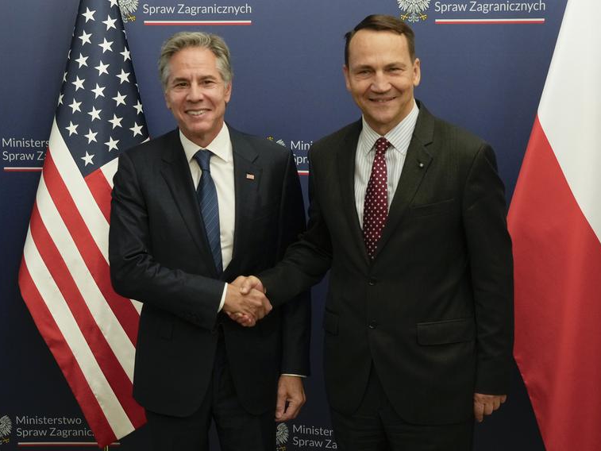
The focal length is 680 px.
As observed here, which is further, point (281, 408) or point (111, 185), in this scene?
point (111, 185)

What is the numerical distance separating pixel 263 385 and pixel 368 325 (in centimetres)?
41

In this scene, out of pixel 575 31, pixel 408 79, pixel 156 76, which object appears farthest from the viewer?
pixel 156 76

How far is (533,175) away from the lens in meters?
2.42

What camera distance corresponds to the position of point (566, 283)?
2.39 meters

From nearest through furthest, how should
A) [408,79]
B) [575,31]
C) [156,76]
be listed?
[408,79]
[575,31]
[156,76]

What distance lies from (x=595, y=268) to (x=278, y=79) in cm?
145

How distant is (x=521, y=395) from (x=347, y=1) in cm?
180

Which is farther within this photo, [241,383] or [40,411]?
[40,411]

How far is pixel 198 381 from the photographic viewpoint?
1993 mm

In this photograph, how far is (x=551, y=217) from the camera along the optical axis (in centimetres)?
240

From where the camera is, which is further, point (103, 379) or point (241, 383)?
point (103, 379)

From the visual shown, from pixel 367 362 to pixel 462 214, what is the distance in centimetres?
48

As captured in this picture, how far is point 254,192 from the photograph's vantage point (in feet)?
6.67

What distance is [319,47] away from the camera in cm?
284

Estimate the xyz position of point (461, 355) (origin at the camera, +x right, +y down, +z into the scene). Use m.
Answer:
(0.44, 0.35, 1.85)

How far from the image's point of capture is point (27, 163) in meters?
3.00

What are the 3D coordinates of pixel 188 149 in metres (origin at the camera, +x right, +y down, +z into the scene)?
(-0.34, -0.23, 2.07)

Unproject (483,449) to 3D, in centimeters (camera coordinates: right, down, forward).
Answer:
(79, 97, 294)

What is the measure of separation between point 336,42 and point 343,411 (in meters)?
1.56

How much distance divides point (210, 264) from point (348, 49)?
725mm

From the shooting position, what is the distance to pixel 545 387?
244 cm

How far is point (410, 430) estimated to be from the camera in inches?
73.8
